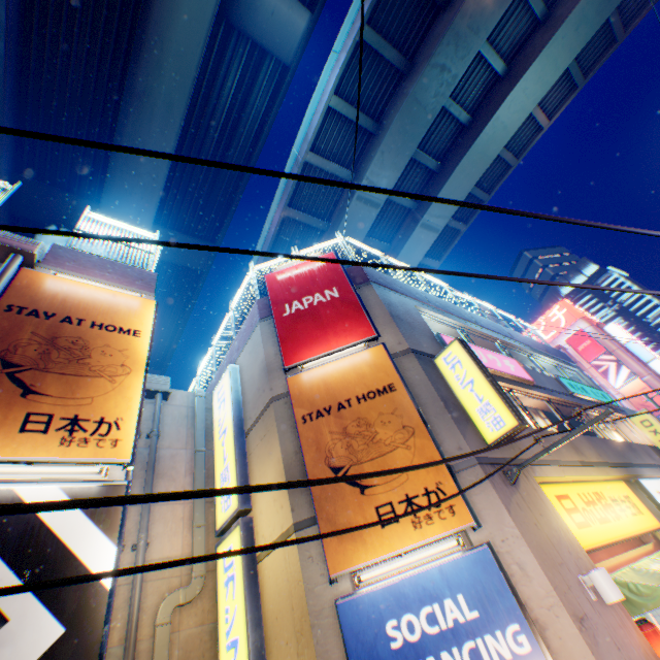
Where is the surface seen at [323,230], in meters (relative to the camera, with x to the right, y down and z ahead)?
(-0.46, -6.90, 22.89)

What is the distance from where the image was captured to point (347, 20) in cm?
1756

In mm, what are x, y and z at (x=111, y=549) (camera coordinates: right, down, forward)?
(-3028, 3043, 4582)

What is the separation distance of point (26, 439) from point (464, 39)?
74.4 ft

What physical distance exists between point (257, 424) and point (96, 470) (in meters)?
4.06

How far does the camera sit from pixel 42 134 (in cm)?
193

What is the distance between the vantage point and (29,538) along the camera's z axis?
423cm

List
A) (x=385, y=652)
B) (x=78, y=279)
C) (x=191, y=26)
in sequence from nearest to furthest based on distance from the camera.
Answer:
(x=385, y=652)
(x=78, y=279)
(x=191, y=26)

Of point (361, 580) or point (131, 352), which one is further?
point (131, 352)

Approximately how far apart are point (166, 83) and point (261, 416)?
16.5 meters

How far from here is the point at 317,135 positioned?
1928cm

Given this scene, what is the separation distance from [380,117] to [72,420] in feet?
68.5

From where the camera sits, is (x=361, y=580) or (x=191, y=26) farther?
(x=191, y=26)

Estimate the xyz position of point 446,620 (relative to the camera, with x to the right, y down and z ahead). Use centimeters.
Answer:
(172, 430, 489)

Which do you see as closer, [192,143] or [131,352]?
[131,352]

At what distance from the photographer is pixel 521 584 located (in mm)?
5145

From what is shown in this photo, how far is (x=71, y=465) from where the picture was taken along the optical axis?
16.6 feet

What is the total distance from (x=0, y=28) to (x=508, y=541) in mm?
23545

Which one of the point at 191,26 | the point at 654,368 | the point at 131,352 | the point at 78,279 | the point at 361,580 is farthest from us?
the point at 654,368

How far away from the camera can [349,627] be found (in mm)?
5066

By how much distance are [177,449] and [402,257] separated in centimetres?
2006

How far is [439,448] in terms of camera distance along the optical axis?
21.5ft

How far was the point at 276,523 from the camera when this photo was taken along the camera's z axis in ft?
22.6
